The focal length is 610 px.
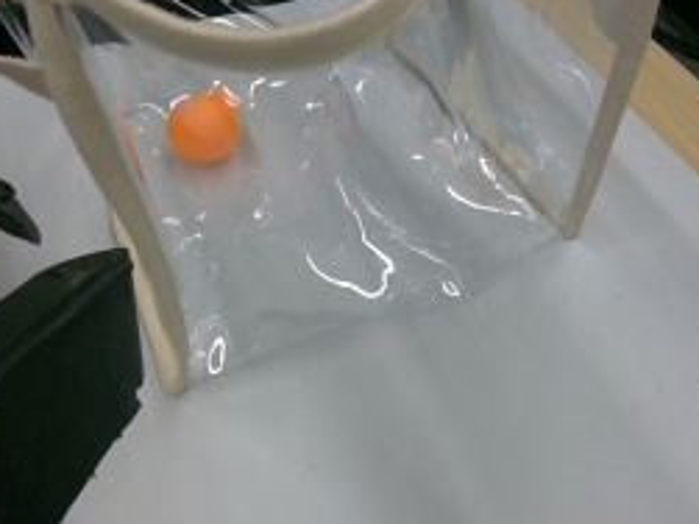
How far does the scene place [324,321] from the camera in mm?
320

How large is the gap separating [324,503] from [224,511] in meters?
0.04

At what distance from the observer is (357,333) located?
317 mm

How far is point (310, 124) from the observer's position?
394 millimetres

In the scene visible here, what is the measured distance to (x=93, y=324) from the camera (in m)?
0.07

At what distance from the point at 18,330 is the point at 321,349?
0.25 metres

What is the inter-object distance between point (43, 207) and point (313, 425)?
206 millimetres

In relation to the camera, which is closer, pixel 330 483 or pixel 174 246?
pixel 330 483

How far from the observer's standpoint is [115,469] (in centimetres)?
27.8

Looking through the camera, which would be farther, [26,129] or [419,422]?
[26,129]

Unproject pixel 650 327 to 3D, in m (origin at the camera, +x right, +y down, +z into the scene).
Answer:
(0.162, 0.035, 0.321)

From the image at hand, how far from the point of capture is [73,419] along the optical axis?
71 millimetres

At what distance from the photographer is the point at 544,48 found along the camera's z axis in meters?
0.45

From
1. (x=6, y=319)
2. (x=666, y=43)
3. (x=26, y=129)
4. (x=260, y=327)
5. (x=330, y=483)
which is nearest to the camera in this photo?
(x=6, y=319)

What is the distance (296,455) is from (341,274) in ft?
0.33

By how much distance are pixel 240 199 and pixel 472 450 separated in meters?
0.19

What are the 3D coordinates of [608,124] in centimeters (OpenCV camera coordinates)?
(11.3, -6.0, 25.7)

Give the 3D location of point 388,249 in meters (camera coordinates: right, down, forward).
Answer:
(0.023, -0.007, 0.345)

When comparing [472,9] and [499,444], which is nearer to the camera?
[499,444]

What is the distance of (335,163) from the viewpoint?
0.38m

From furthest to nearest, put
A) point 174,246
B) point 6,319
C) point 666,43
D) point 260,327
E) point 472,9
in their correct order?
1. point 666,43
2. point 472,9
3. point 174,246
4. point 260,327
5. point 6,319

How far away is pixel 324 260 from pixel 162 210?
0.332 feet

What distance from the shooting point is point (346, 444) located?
28.5 centimetres
